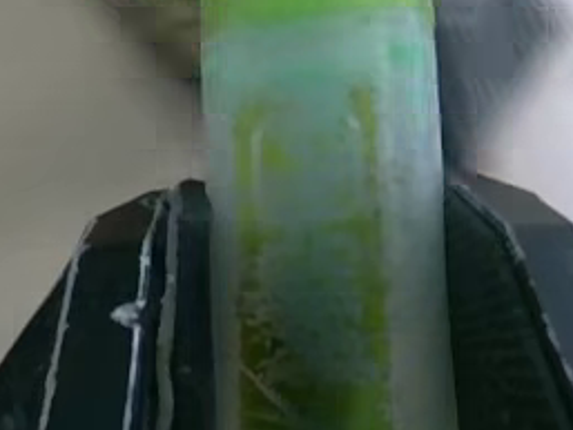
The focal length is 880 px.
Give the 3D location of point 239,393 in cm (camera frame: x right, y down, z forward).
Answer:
(-0.5, 1.7, 8.6)

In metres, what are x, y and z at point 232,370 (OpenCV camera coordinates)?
(-0.005, 0.015, 0.087)

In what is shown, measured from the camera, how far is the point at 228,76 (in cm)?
9.0

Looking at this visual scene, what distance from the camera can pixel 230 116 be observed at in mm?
89

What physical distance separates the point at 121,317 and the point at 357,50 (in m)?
0.036

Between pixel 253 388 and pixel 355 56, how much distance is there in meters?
0.033

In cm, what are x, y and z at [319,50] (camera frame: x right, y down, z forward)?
(0.3, -1.6, 8.7)

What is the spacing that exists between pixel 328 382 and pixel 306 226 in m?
0.014

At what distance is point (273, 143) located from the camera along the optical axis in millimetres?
87

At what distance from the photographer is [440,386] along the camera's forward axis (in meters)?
0.086

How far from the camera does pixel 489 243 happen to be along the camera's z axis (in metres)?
0.078

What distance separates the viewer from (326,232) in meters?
0.085

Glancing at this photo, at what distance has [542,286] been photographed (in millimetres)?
71

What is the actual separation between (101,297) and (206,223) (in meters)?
0.020

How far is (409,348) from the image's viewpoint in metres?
0.085

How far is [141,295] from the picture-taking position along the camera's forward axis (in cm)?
7.2
